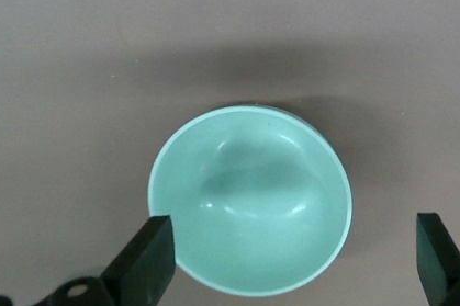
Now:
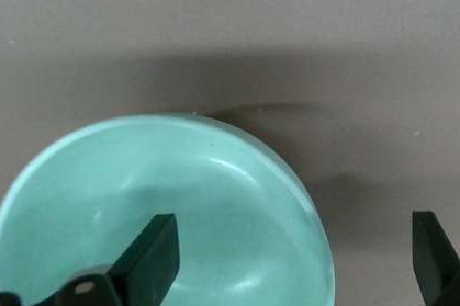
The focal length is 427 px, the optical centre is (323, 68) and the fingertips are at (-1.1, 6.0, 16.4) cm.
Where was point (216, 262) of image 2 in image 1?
[273, 200]
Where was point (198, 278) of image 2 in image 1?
[261, 209]
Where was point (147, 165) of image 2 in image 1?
[231, 137]
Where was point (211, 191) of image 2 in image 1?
[270, 154]
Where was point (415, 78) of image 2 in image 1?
[401, 70]
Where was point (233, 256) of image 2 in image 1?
[284, 195]
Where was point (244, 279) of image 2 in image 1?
[291, 210]
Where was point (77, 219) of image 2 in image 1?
[189, 172]
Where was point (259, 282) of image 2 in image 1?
[301, 212]
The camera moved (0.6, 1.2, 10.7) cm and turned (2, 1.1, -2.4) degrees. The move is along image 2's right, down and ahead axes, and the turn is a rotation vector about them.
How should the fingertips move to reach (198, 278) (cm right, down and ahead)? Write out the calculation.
In image 1: (261, 209)
Lens distortion: small
Without the rotation = (261, 209) rotated by (-2, -1.1, 2.4) degrees = (246, 223)
Shift in y = 223 − 278 = -55 px
Pixels from centre = 223 − 68 = 155 px
Depth = (focal length × move down − pixels from centre × move ahead) / shift = (427 × 1.2 − 155 × 10.7) / (-55) = (512.4 − 1658.5) / (-55) = -1146.1 / (-55) = 20.8 cm
Right of the camera = (x − centre x) × depth / focal length = (198 − 323) × 20.8 / 427 = -6.1 cm
Down from the camera = (y − centre y) × depth / focal length = (278 − 68) × 20.8 / 427 = 10.2 cm
From the fingertips = (right, down, depth) − fingertips = (-6.1, 10.2, 20.8) − (-1.1, 6.0, 16.4) = (-5.0, 4.2, 4.4) cm
Between the fingers? no
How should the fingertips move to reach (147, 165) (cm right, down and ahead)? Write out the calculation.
In image 1: (231, 137)
Lens distortion: small
Without the rotation = (231, 137) rotated by (-2, -1.1, 2.4) degrees = (219, 149)
Shift in x = 219 − 147 = 72 px
Pixels from centre = 219 − 323 = -104 px
Depth = (focal length × move right − pixels from centre × move ahead) / shift = (427 × 0.6 − (-104) × 10.7) / 72 = (256.2 − (-1112.8)) / 72 = 1369 / 72 = 19.0 cm
Right of the camera = (x − centre x) × depth / focal length = (147 − 323) × 19.0 / 427 = -7.8 cm
Down from the camera = (y − centre y) × depth / focal length = (165 − 68) × 19.0 / 427 = 4.3 cm
From the fingertips = (right, down, depth) − fingertips = (-7.8, 4.3, 19.0) − (-1.1, 6.0, 16.4) = (-6.7, -1.7, 2.6) cm
Between the fingers? no
